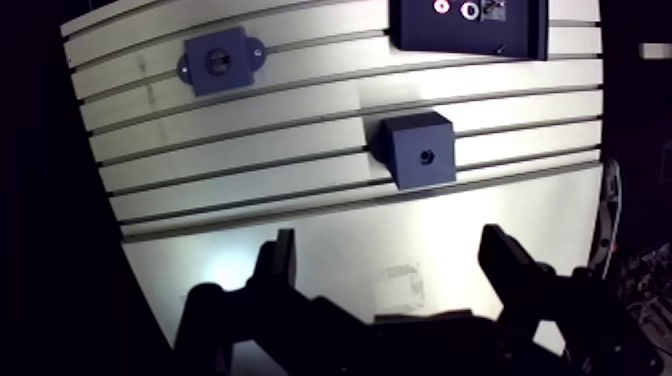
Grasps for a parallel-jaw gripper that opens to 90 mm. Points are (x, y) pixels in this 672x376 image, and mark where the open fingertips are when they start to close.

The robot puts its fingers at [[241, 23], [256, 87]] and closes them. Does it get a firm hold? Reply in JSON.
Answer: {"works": true}

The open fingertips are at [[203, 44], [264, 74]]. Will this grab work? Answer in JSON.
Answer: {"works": false, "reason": "finger_hits_object"}

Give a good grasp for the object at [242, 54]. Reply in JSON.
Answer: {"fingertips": [[214, 27], [227, 95]]}

